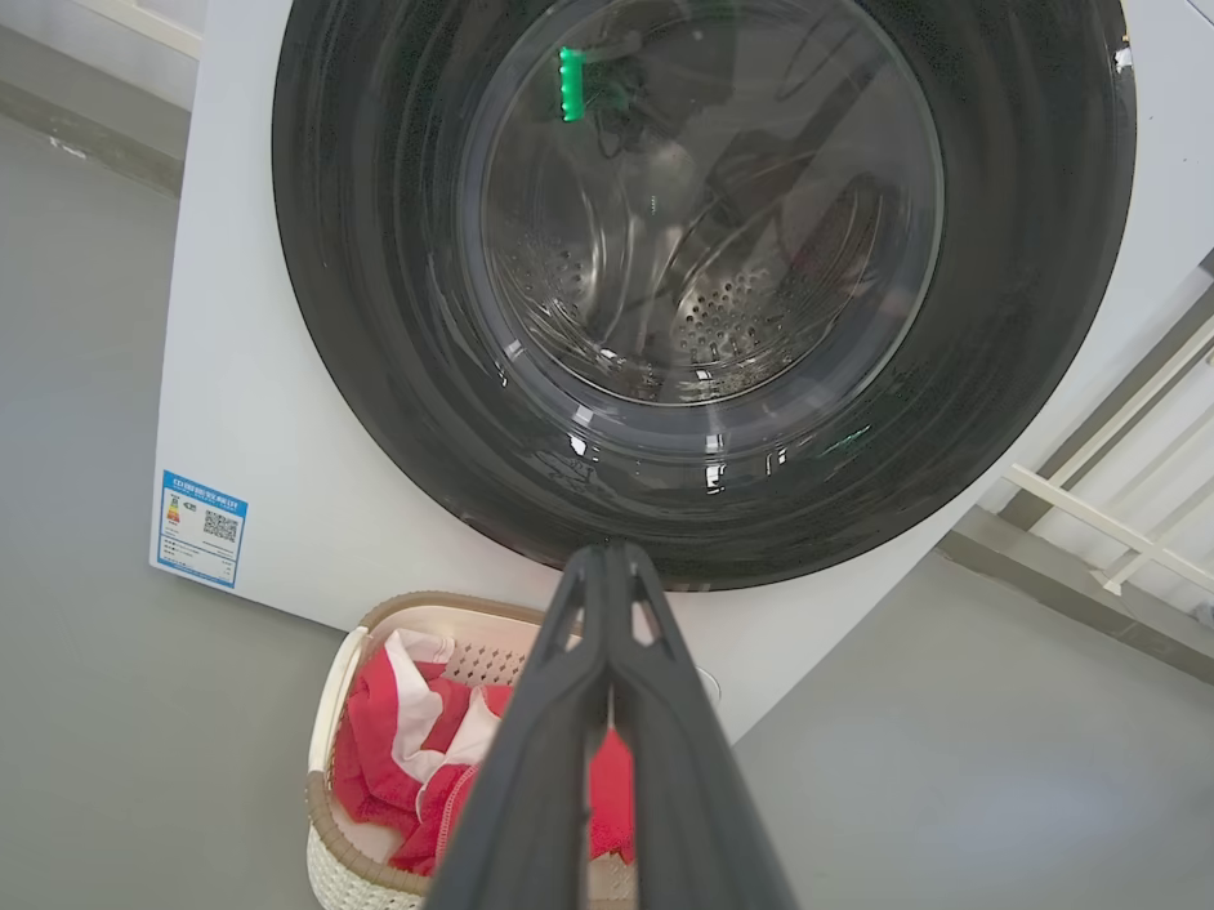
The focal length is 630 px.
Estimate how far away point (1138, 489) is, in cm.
124.7
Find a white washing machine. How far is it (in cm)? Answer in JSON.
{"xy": [659, 272], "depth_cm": 40.7}
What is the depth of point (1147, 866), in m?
0.813
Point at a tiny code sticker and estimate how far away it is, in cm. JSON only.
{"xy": [200, 513], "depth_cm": 47.9}
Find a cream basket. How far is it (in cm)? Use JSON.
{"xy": [366, 893], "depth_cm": 32.0}
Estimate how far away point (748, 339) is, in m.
0.425
